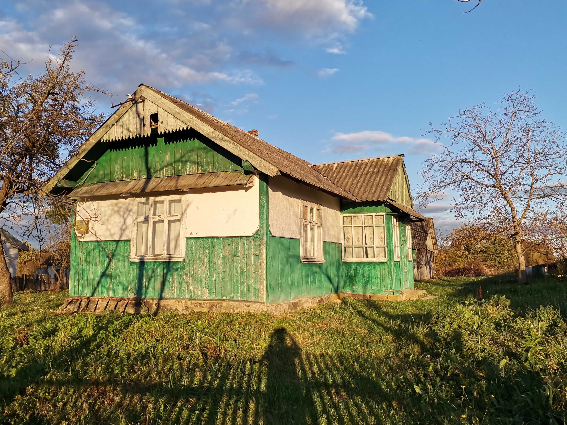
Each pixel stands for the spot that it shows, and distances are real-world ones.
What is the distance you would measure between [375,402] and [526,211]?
50.6ft

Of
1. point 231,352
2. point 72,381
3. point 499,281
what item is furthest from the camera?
point 499,281

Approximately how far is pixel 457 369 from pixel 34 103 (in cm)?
673

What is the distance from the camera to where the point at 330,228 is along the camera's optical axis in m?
14.2

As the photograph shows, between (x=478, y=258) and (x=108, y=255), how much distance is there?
34.3 metres

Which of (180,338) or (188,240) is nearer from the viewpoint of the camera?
(180,338)

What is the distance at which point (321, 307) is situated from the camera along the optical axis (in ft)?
38.9

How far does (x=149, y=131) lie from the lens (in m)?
11.0

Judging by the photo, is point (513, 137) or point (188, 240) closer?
point (188, 240)

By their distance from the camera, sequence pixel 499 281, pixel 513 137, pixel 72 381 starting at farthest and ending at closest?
1. pixel 499 281
2. pixel 513 137
3. pixel 72 381

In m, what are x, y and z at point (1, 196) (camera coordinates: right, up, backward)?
(-7.59, 0.44, -11.31)

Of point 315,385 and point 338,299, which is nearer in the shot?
point 315,385

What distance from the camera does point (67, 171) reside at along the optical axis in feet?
37.0

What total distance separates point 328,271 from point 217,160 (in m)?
5.21

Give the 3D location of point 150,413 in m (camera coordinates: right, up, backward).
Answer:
(-1.47, -2.22, -4.70)

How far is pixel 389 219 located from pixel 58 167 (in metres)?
10.1

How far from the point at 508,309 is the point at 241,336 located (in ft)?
15.3

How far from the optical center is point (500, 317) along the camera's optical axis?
23.2 ft

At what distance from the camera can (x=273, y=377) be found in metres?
5.99

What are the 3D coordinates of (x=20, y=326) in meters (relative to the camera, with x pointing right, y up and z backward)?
(-5.14, -2.24, -8.22)

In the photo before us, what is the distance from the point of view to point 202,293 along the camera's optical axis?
10.6 meters

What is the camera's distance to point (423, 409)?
4769 millimetres

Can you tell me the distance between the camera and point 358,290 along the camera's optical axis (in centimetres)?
1459
